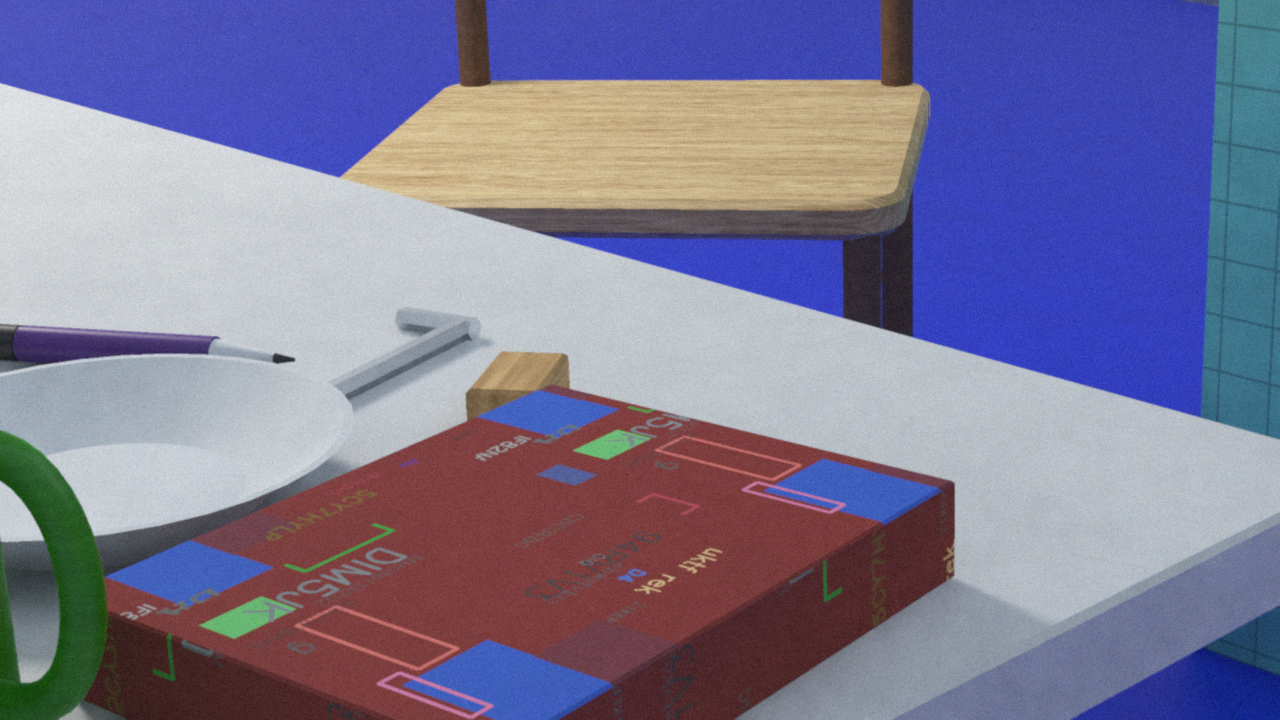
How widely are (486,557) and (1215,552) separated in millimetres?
203

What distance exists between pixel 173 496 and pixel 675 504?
16.9 centimetres

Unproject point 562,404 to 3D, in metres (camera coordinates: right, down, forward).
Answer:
(-0.023, 0.013, 0.665)

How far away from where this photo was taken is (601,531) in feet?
1.89

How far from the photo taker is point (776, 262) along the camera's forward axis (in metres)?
3.10

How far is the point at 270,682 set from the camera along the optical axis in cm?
50.7

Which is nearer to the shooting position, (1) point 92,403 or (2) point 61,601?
(2) point 61,601

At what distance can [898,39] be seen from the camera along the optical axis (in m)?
1.97

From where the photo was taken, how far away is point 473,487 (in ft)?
1.99

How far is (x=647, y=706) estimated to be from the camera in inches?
19.98

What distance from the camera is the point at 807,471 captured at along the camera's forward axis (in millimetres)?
608

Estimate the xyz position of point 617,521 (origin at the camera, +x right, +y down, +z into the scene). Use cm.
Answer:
(-0.6, 4.1, 58.1)

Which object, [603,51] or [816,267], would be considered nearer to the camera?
[816,267]

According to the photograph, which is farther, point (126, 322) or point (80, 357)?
point (126, 322)

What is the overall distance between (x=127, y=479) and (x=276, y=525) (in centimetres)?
11.8

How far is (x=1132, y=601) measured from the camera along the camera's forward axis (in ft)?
1.96

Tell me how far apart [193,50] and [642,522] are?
429.3cm
